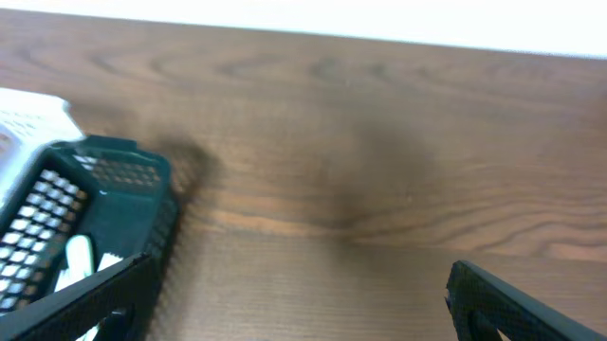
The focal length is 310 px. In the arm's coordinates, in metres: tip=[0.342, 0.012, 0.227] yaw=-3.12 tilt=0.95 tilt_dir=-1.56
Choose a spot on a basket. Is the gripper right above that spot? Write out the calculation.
Basket: at (93, 192)
Going straight down, the gripper lands at: (297, 326)
Offset right in the image: about -0.233 m
Offset up in the image: about 0.132 m
Image right, in the arm's axes = (cos(yaw), sin(yaw)) = (cos(-3.12), sin(-3.12)) = (-1.000, -0.022)
Image up, in the arm's axes = (-sin(yaw), cos(yaw)) = (0.022, -1.000)
Move = offset right * image right + offset up * image up = -0.233 * (-1.000, -0.022) + 0.132 * (0.022, -1.000) = (0.236, -0.127) m
New position = tip + move = (0.342, 0.012) + (0.236, -0.127) = (0.578, -0.115) m
Length of the move = sqrt(0.236^2 + (-0.127)^2) = 0.268 m
Lined up (within 0.02 m)? 0.268 >= 0.02, so no
